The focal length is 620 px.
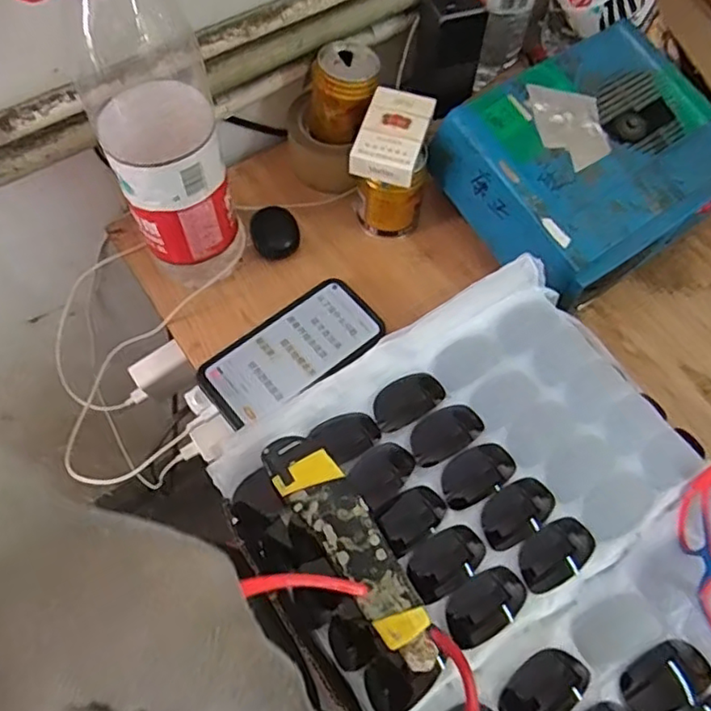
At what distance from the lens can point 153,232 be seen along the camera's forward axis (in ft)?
1.724

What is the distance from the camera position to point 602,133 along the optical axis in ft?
1.836

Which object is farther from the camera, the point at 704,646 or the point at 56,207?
the point at 56,207

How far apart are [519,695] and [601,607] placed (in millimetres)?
74

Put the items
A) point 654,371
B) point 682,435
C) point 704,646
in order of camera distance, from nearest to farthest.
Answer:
1. point 704,646
2. point 682,435
3. point 654,371

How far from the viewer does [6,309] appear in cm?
66.5

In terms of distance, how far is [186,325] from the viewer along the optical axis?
59.2 centimetres

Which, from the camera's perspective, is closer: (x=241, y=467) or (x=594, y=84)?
(x=241, y=467)

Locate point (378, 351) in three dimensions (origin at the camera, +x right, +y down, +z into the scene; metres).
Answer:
(0.017, -0.003, 0.446)

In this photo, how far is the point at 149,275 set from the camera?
63.7 centimetres

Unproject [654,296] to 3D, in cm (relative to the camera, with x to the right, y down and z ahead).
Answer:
(29.6, -5.9, 61.7)

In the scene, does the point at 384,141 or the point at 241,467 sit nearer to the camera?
the point at 241,467

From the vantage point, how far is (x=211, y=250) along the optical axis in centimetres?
55.7

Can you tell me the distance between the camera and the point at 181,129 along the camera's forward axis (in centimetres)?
48.2

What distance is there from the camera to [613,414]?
45.0 centimetres

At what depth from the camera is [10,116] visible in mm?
485

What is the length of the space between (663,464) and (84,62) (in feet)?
1.772

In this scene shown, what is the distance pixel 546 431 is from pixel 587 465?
3.6 cm

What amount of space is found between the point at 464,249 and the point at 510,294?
0.158m

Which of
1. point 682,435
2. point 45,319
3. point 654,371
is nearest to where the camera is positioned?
point 682,435

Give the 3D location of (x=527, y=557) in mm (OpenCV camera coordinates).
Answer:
(116, 136, 420)

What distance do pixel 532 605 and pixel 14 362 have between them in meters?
0.635

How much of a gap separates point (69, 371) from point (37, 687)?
0.703 m
